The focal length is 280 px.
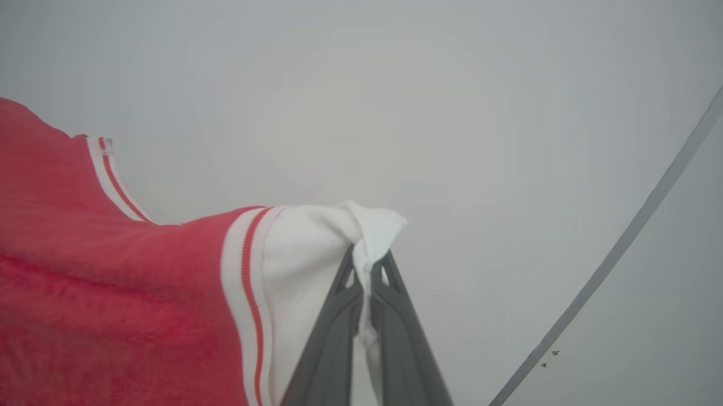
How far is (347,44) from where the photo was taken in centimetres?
34.1

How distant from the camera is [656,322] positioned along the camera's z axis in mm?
415

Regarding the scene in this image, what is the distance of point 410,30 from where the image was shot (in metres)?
0.329

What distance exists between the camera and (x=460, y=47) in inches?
12.96

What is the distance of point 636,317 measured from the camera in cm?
42.0
